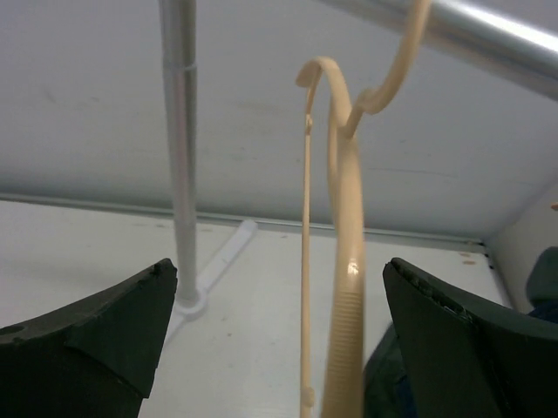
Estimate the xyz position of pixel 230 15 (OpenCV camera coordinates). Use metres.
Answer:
(-0.065, -0.244, 0.423)

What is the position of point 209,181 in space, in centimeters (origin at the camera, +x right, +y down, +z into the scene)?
(-13.8, -5.6, 64.2)

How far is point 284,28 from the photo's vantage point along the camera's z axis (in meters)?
0.437

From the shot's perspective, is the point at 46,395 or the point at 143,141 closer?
the point at 46,395

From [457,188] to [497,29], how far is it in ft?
1.962

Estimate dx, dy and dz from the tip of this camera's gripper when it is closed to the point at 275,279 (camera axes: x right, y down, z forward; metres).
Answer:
(-0.011, 0.100, 0.467)

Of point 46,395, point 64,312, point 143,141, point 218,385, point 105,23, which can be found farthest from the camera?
point 143,141

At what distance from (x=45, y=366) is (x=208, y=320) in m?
0.511

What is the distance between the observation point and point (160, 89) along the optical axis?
497 millimetres

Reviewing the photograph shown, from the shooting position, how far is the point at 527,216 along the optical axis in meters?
0.693

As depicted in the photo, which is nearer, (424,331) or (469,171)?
(424,331)

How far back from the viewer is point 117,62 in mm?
465

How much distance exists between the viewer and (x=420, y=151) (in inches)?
23.55

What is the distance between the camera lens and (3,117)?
528 mm

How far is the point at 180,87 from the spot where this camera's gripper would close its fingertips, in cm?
14.7

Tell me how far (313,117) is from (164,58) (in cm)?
35.7

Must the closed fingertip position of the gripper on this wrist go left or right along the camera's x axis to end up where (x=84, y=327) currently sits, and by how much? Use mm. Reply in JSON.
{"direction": "left", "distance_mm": 45}

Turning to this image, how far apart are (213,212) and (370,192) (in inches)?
12.61

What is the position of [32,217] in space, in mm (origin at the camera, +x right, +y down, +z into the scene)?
(-442, 10, 598)

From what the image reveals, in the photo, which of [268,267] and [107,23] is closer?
[107,23]

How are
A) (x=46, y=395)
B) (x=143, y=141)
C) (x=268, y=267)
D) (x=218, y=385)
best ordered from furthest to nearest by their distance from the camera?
(x=268, y=267) → (x=143, y=141) → (x=218, y=385) → (x=46, y=395)

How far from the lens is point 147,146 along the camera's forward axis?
22.71 inches

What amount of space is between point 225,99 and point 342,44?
0.604ft

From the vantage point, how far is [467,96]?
0.518 metres

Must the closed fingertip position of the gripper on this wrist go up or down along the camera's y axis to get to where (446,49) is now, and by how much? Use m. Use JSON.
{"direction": "up", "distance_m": 0.092}

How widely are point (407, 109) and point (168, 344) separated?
51.8 cm

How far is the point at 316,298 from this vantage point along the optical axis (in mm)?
609
